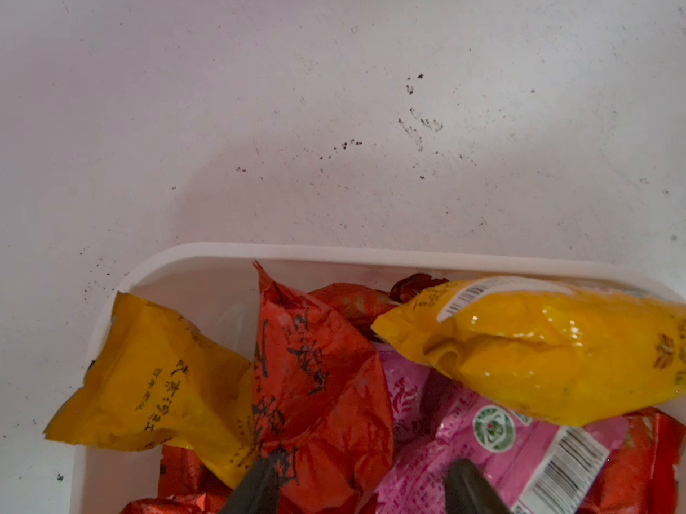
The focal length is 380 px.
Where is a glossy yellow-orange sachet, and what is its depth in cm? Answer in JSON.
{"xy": [549, 355], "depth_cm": 9.9}
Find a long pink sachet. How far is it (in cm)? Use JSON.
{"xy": [498, 443], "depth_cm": 12.8}
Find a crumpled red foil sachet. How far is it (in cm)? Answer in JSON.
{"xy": [321, 392], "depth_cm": 12.4}
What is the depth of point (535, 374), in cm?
9.9
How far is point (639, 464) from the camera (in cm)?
14.7
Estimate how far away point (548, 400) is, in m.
0.102
